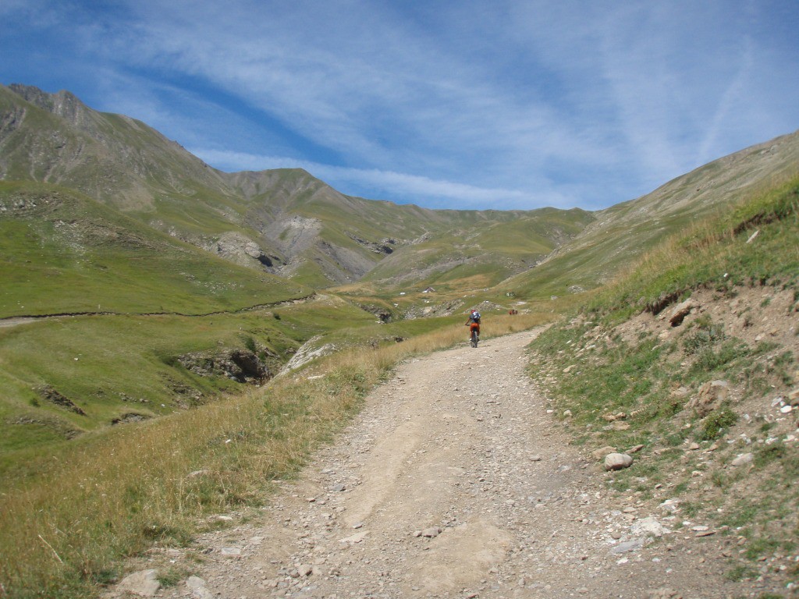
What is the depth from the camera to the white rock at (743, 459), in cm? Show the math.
Edge pixels: (731, 463), (752, 456)
Real size across the view ≈ 33.4 cm
Apparent size = sqrt((752 - 731)^2 + (463 - 456)^2) = 22 px
Focal length ≈ 480 px
Distance = focal length * real size / apparent size = 480 * 33.4 / 22 = 728.7 cm
